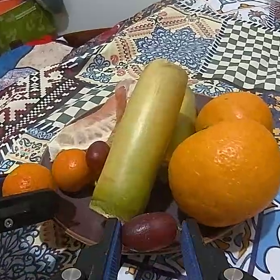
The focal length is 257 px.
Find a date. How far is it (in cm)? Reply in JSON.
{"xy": [149, 231], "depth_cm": 11.7}
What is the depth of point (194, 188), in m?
0.124
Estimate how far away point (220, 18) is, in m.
0.410
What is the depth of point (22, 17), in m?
1.213
